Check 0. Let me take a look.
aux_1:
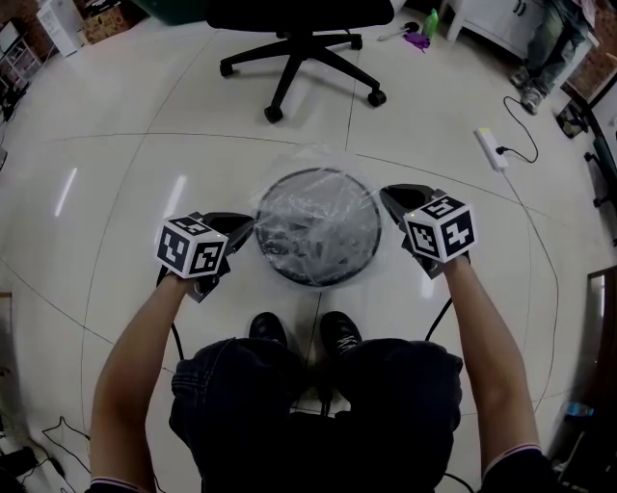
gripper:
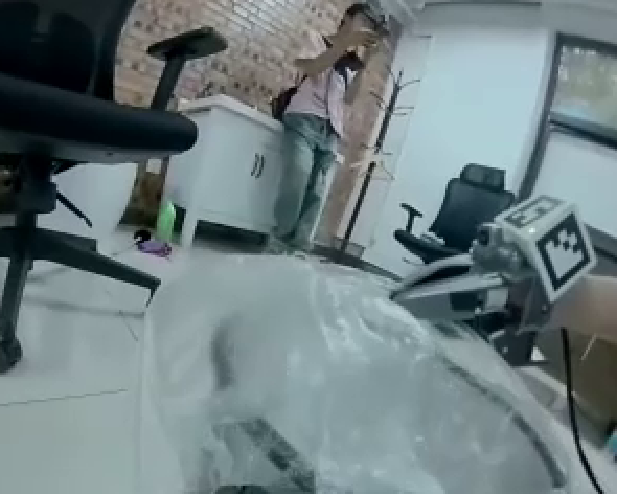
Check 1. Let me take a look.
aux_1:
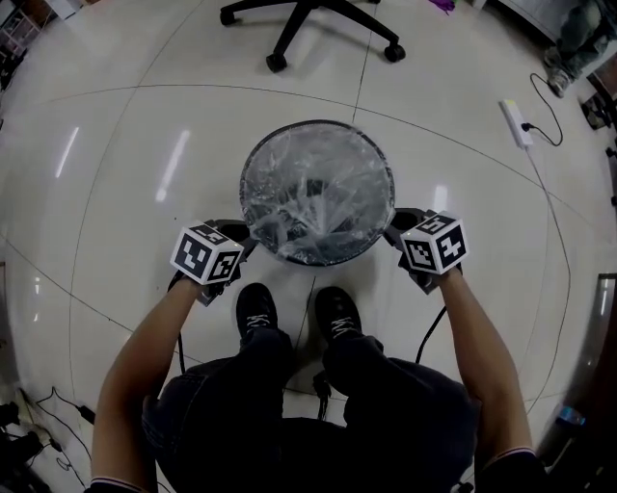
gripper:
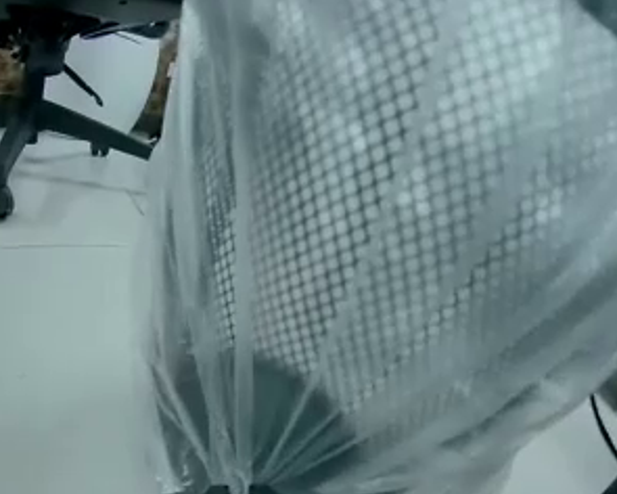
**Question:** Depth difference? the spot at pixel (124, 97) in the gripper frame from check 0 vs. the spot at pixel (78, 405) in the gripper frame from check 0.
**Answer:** Approx. 1.29 m

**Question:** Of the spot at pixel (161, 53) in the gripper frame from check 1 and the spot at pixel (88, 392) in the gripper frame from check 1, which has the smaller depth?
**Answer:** The spot at pixel (88, 392) in the gripper frame from check 1

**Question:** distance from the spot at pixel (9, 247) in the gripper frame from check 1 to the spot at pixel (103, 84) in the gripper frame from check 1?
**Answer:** Approx. 1.03 m

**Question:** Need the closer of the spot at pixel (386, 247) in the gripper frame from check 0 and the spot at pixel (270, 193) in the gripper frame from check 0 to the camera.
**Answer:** The spot at pixel (270, 193) in the gripper frame from check 0

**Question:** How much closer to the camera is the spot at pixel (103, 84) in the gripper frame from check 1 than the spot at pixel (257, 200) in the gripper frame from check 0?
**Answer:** 0.86 m

